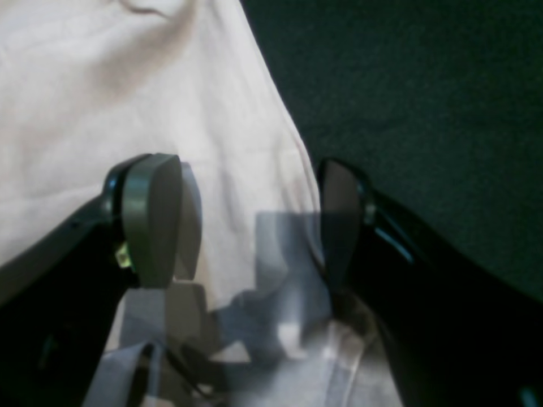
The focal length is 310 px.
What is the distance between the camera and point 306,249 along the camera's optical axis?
0.365ft

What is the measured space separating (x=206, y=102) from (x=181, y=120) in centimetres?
1.1

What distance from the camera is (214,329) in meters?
0.111

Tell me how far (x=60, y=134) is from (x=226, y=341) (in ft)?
0.326

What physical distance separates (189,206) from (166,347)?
0.173 feet

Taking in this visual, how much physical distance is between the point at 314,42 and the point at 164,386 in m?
0.142

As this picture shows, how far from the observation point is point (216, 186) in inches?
4.36

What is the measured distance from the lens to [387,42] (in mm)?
125

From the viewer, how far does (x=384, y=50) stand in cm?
12.5

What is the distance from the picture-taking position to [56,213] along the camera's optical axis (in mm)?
113

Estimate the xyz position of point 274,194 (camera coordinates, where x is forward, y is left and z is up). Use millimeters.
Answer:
(111, -1, 3)

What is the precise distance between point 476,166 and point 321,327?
86 millimetres

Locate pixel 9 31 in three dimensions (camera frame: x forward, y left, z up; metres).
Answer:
(0.110, 0.100, 0.066)

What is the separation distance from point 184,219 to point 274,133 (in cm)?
4.5

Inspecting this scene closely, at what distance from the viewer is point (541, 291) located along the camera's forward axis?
12.8 cm

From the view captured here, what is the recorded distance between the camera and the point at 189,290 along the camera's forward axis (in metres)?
0.112

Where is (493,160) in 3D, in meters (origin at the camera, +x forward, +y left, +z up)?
(0.127, -0.085, 0.016)

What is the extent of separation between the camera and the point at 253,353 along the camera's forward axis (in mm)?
111
